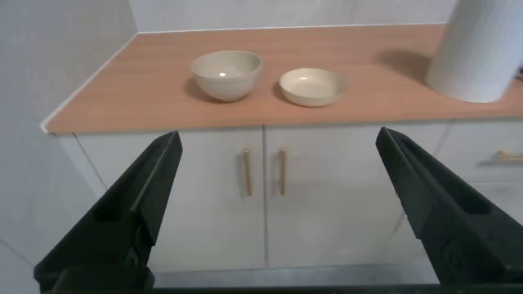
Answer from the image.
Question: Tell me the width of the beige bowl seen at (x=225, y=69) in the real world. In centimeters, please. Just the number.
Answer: 11.8

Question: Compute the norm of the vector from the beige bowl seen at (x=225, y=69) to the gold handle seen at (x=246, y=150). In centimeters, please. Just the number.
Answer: 18.6

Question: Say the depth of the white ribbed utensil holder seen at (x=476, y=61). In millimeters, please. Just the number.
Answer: 490

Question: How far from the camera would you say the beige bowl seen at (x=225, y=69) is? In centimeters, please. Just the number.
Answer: 58.2

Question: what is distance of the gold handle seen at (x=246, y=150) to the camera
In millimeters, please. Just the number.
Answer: 552

